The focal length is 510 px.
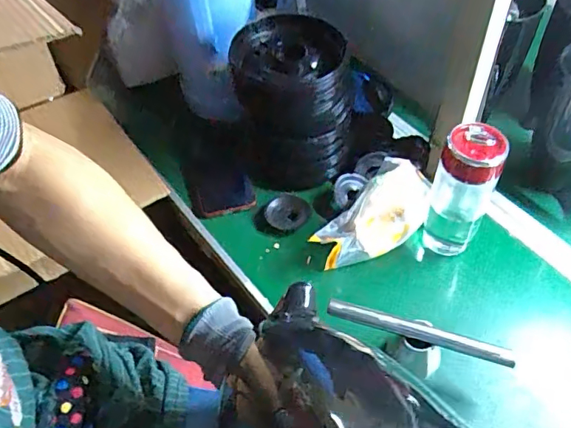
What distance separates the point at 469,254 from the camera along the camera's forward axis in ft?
2.090

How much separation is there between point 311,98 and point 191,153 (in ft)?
1.285

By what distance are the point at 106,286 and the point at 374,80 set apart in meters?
0.583

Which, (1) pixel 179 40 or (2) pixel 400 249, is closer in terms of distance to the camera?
(2) pixel 400 249

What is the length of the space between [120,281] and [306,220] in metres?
0.323

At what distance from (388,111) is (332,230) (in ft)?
0.914

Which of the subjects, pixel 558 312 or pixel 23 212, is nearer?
pixel 23 212

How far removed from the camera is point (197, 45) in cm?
76.9

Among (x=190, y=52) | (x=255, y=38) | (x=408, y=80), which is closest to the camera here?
(x=255, y=38)

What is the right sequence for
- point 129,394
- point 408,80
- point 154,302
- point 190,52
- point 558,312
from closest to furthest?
point 154,302, point 129,394, point 558,312, point 190,52, point 408,80

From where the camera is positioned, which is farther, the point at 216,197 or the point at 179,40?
the point at 216,197

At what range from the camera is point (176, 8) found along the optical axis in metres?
0.747

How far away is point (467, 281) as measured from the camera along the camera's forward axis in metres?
0.627

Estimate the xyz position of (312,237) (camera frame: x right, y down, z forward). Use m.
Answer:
(0.035, 0.029, 0.618)

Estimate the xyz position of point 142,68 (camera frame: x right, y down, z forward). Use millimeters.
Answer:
(-227, -233, 892)

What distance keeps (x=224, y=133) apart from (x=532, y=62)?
0.533 m

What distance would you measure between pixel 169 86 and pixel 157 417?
602 millimetres

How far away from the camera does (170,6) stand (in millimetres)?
753

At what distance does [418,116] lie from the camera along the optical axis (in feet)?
2.667

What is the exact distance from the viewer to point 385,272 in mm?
660

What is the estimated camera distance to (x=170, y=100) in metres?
0.906

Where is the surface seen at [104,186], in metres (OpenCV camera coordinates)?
(-0.138, -0.019, 0.417)

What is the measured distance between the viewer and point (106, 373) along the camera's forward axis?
467mm
